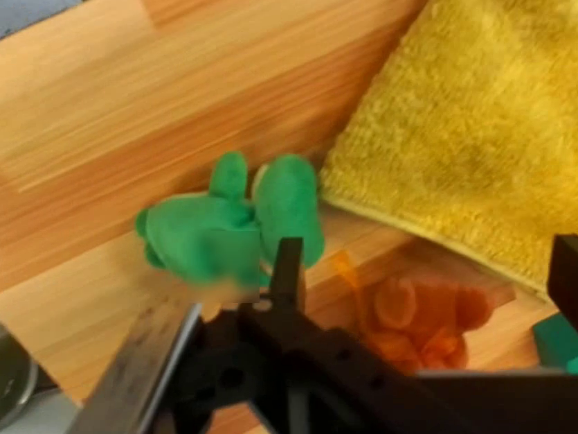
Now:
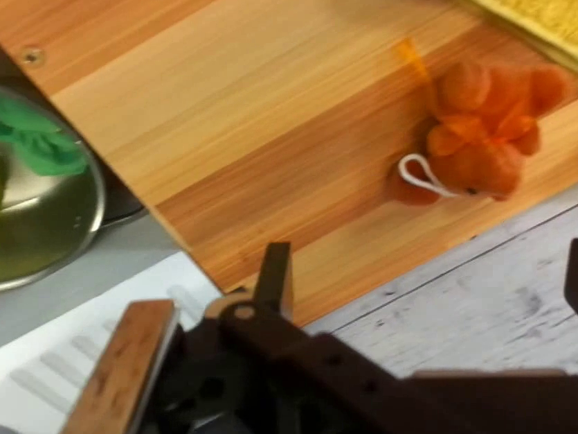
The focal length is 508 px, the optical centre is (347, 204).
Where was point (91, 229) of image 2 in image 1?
[21, 400]
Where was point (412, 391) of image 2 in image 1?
on the gripper
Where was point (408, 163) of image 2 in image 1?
hidden
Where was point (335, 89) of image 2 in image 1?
hidden
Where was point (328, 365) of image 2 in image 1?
on the gripper
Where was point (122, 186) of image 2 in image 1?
hidden
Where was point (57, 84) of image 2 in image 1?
out of view
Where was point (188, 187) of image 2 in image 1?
hidden
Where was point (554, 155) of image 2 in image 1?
[487, 352]
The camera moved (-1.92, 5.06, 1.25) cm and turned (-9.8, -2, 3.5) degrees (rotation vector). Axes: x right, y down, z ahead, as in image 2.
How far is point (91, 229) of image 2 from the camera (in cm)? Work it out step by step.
In image 1: (21, 400)
Lens distortion: small
Corrected for the turn = (21, 400) rotated by (9.8, 2, -3.5) degrees = (70, 320)
Shift in y = 320 - 229 = 91 px
Pixels from centre = 320 - 204 = 116 px
Depth = (focal length × move down - pixels from centre × move ahead) / shift = (508 × 5.06 - 116 × 1.25) / 91 = (2570.48 - 145) / 91 = 2425.48 / 91 = 26.7 cm
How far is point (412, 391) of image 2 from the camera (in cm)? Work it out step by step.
In image 1: it moves with the camera, so can't triangulate
Depth ≈ 8.1 cm
